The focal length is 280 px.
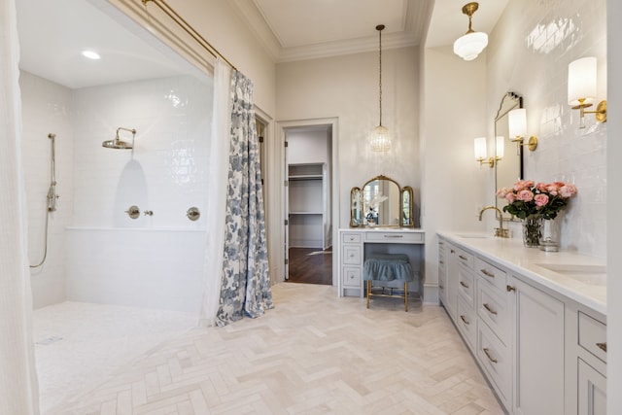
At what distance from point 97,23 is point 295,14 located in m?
2.02

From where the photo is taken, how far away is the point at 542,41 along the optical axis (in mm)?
2018

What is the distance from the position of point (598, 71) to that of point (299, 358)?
251cm

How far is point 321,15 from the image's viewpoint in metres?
3.29

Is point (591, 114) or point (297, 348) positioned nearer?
point (591, 114)

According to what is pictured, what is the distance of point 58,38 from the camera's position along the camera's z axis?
8.51 feet

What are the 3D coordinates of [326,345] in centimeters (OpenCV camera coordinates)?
(12, 112, 224)

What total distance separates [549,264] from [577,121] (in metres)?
0.95

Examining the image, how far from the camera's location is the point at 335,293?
360cm

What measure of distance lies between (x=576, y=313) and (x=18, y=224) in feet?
6.94

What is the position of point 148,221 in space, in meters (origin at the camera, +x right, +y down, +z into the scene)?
(-1.96, 0.16, 3.32)

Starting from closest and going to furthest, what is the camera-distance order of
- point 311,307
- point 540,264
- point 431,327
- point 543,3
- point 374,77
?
1. point 540,264
2. point 543,3
3. point 431,327
4. point 311,307
5. point 374,77

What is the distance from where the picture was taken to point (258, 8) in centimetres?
319

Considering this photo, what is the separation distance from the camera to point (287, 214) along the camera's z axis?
430 cm

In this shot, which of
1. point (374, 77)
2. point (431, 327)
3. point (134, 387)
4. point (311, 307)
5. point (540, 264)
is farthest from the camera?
point (374, 77)

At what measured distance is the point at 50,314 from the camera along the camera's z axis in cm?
299

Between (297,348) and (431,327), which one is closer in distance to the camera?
(297,348)

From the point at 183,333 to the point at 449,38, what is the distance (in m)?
4.05

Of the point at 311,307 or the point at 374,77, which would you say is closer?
the point at 311,307

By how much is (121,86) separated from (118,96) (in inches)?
5.6

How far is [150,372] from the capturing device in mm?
1857

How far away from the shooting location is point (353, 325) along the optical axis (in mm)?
2637

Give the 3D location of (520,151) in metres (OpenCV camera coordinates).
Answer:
(1.78, -0.48, 2.34)
